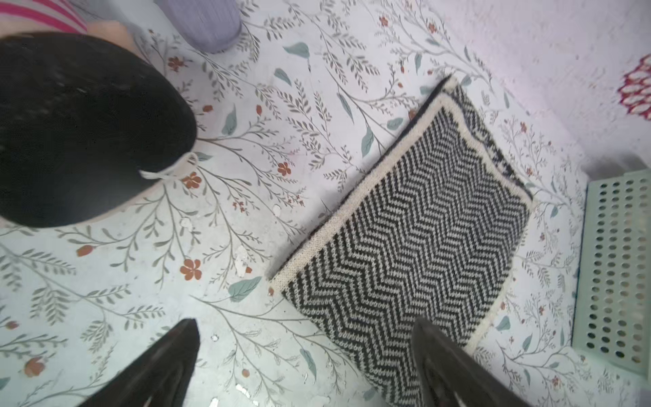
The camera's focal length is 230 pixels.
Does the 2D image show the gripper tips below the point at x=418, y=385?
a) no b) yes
a
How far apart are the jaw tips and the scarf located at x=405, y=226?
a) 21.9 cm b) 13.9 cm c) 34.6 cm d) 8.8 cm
a
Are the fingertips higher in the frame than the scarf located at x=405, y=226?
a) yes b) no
b
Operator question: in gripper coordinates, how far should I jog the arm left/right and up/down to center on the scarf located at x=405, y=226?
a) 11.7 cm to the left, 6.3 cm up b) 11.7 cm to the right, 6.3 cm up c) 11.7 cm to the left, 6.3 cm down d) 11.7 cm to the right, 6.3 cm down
d
